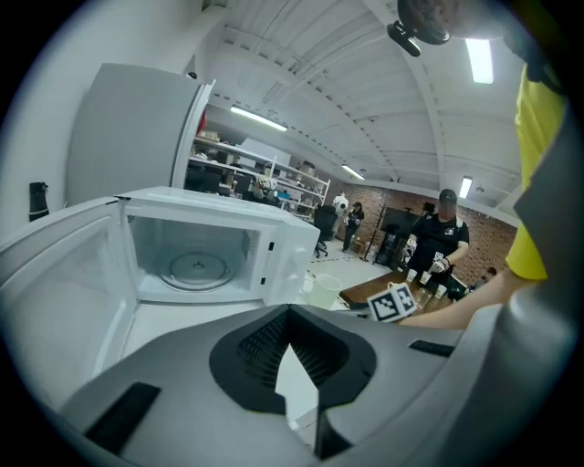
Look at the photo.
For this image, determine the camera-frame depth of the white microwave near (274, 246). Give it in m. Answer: Roughly 0.3 metres from the viewpoint.
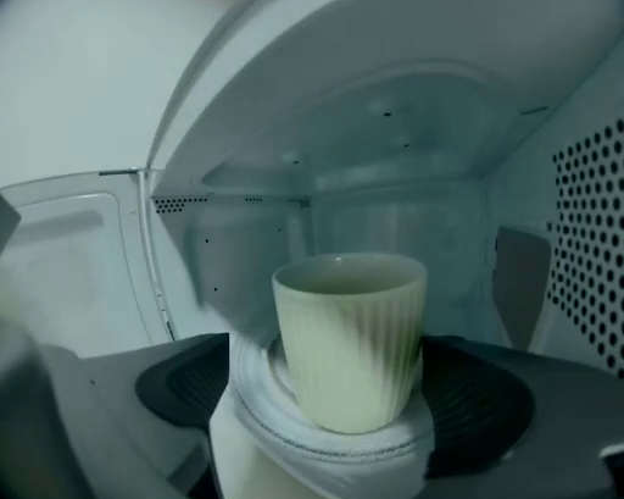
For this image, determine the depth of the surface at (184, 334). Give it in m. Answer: Roughly 0.2 metres from the viewpoint.
